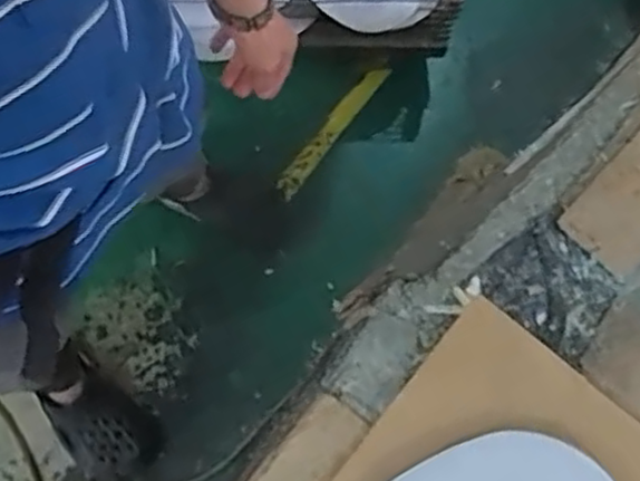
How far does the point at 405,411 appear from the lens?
2.320 ft

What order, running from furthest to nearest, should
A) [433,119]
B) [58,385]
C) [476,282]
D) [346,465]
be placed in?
[433,119] → [58,385] → [476,282] → [346,465]

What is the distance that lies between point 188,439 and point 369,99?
0.73 m

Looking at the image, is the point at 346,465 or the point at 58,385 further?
the point at 58,385

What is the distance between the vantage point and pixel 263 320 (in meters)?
1.44

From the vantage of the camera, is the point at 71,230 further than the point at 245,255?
No

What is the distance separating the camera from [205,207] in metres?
1.48

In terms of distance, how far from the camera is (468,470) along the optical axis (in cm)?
64.6

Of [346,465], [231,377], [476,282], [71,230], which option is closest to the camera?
[71,230]

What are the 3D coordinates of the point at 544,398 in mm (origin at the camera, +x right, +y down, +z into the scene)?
(196, 137, 696)

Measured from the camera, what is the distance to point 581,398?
0.70 metres

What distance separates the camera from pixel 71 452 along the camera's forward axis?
1375 millimetres

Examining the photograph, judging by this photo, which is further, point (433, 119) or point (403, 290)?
point (433, 119)

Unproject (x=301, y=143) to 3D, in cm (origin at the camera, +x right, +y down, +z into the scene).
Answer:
(-3.6, -19.3, 154.7)

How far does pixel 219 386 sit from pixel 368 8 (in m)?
0.72

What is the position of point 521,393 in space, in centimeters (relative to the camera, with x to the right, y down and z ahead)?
(17.7, 13.2, 69.9)

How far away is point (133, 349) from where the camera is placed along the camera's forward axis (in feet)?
4.72

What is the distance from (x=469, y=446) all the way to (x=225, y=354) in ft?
2.72

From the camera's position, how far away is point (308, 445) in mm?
704

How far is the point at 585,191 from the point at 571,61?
3.127 ft

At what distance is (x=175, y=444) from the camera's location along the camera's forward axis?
1.39 metres

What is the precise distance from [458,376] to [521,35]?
1.12 meters

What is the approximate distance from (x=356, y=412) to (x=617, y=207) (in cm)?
32.0
